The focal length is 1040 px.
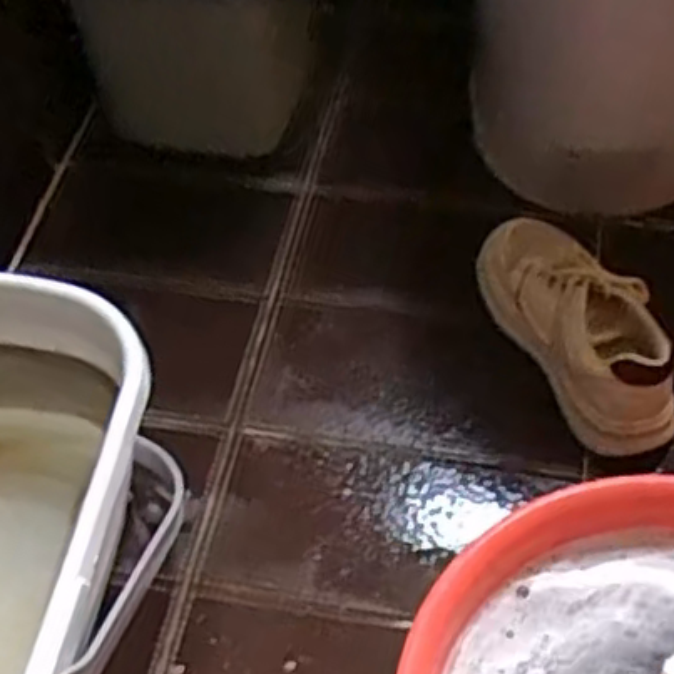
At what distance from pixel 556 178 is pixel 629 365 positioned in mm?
275

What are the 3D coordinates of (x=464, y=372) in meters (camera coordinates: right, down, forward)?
(0.115, 0.033, 0.931)

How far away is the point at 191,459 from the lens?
0.88m

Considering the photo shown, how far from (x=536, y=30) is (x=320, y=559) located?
0.46m

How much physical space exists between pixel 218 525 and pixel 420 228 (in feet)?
1.29

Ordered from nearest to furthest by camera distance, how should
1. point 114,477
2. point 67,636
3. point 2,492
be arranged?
1. point 67,636
2. point 114,477
3. point 2,492

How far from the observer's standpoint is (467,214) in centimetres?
106.0

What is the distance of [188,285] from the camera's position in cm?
105.9

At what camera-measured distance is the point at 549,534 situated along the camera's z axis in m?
0.72

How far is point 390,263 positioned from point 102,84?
347 mm

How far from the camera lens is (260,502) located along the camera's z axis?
86.3 centimetres

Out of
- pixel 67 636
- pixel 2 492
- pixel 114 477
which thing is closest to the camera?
pixel 67 636

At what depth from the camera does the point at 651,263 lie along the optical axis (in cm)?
101.9

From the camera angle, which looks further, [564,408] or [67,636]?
[564,408]

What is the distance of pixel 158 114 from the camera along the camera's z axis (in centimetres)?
111.1

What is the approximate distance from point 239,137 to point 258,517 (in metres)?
0.45

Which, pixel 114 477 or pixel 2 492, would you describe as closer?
pixel 114 477

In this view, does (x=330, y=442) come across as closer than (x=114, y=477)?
No

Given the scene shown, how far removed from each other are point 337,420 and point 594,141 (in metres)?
0.35

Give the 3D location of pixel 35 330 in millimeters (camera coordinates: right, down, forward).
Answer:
(-222, -3, 773)

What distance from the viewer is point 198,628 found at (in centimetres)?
79.3

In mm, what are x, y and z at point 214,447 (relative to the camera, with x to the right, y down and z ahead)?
(-105, 97, 898)

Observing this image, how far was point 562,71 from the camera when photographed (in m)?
0.88
